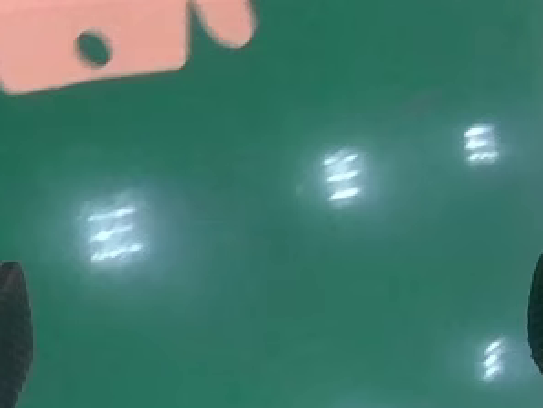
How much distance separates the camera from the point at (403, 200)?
~858 millimetres

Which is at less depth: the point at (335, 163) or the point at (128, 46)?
the point at (128, 46)

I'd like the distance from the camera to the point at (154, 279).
~591 millimetres

